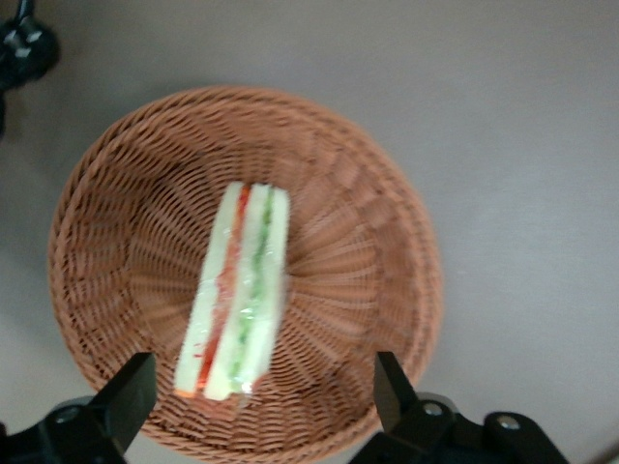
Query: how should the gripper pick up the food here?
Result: grip it gently by its sides so the soft bread doesn't get squashed.
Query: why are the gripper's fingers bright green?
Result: they aren't green, the gripper's fingers are black.
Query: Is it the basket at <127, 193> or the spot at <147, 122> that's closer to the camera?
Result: The spot at <147, 122>.
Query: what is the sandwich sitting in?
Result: a round wicker basket
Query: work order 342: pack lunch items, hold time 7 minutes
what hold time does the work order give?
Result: the work order gives a hold time of 7 minutes.
